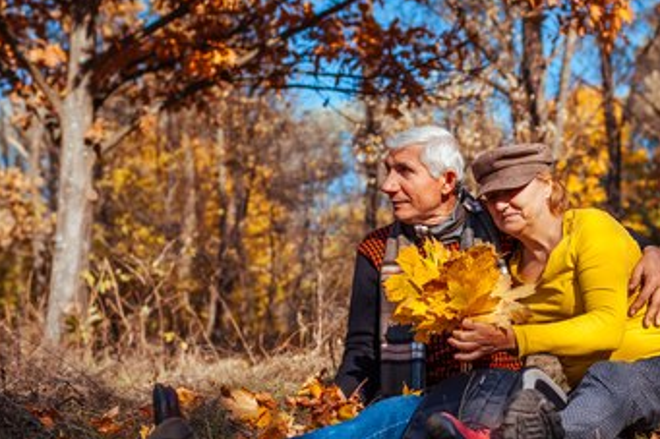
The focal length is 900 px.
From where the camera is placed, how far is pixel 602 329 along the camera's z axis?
2.75 metres

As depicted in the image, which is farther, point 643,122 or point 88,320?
point 643,122

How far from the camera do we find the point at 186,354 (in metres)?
5.92

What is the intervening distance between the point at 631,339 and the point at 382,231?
111 cm

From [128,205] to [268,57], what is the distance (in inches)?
446

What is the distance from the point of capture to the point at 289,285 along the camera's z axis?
12.0m

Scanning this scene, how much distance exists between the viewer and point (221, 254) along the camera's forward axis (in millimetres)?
12832

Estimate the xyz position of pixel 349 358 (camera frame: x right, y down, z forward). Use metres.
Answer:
(0.08, 0.54, 3.56)

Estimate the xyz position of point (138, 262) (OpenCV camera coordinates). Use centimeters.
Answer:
(-126, 28, 615)

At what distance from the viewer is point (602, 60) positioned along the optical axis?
574 inches

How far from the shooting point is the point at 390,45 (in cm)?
676

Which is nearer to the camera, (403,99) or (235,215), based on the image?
(403,99)

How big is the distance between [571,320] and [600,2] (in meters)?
3.78

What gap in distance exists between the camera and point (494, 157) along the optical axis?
2.95 metres

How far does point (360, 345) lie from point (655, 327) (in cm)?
116

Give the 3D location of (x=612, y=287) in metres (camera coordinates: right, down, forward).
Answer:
(0.89, 0.21, 2.78)

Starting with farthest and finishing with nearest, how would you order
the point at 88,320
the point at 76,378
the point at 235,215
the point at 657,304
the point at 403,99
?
1. the point at 235,215
2. the point at 403,99
3. the point at 88,320
4. the point at 76,378
5. the point at 657,304

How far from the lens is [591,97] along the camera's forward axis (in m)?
18.8

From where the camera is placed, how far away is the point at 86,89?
6705 millimetres

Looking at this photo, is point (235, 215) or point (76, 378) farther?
point (235, 215)

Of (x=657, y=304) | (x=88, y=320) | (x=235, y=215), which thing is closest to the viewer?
(x=657, y=304)

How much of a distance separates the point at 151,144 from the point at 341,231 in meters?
4.95

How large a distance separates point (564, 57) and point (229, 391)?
28.1ft
